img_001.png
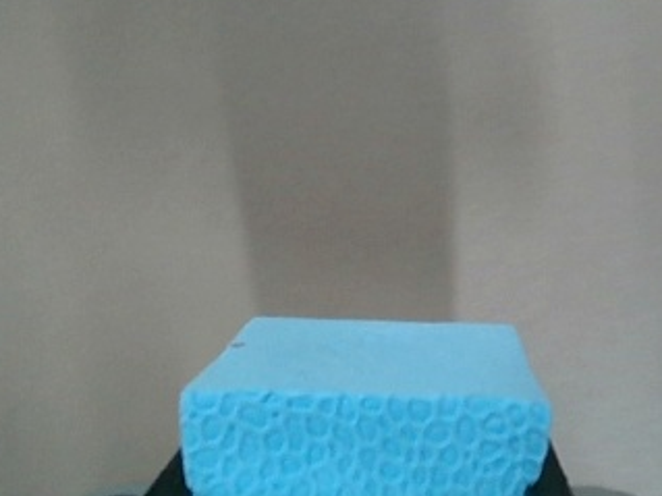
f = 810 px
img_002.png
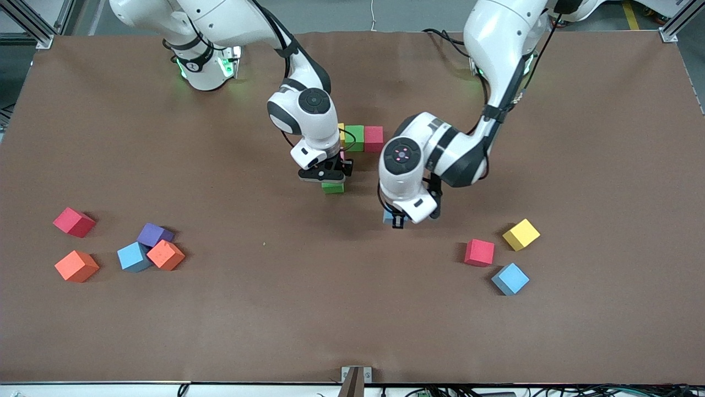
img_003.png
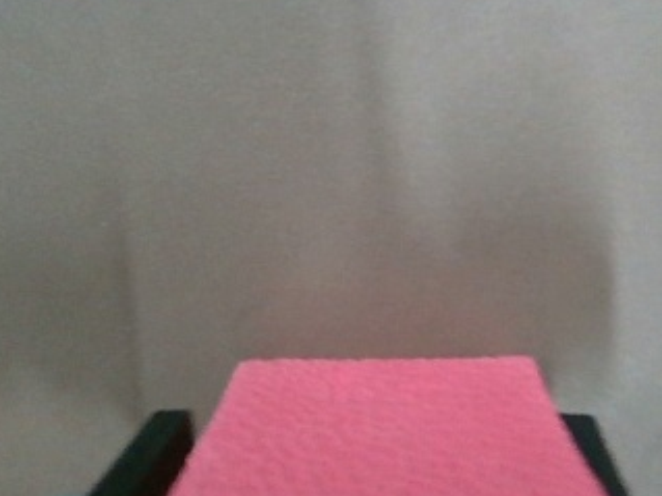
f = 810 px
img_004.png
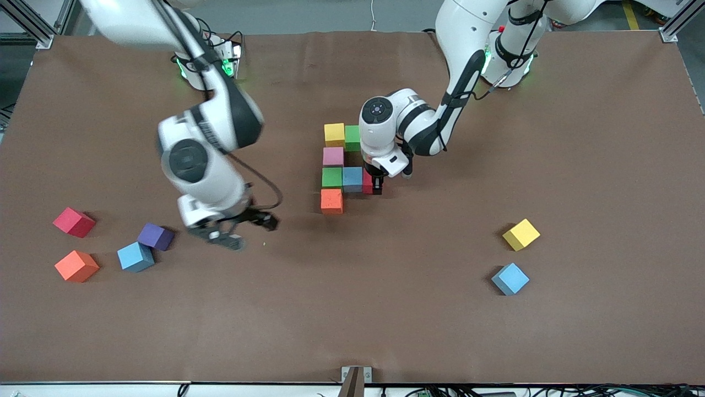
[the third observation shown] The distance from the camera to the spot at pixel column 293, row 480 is 11.3 cm.
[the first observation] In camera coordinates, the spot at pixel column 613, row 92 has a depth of 23.8 cm.
